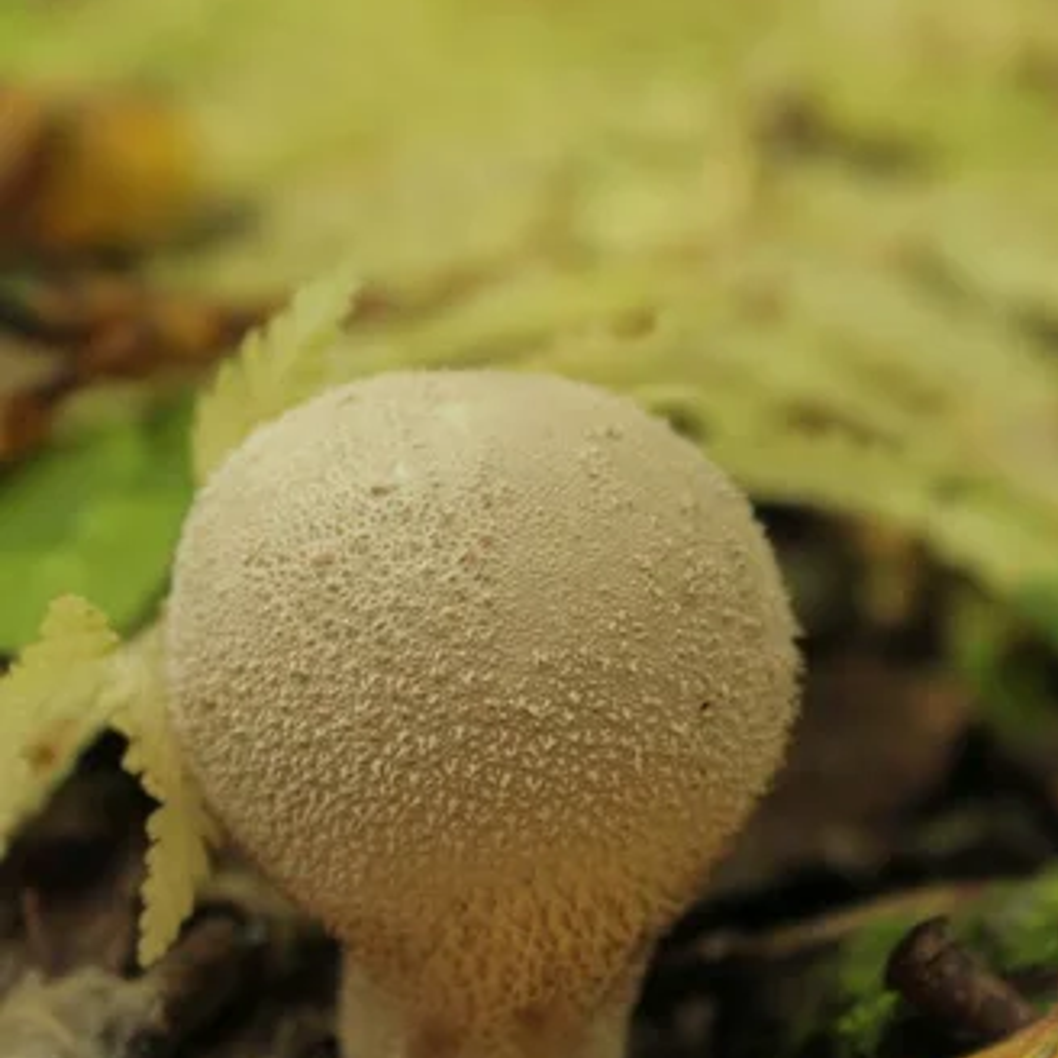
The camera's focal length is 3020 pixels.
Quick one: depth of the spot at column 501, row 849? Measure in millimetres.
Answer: It's roughly 177 mm from the lens.
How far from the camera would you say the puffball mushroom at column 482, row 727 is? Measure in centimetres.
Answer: Roughly 17.6 cm.
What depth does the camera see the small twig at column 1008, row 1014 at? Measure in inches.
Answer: Approximately 7.6 in.
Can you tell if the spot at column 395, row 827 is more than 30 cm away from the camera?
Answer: No.
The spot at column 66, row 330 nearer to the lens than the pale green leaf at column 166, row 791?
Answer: No.
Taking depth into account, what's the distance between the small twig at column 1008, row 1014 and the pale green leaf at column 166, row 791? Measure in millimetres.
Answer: ~55 mm
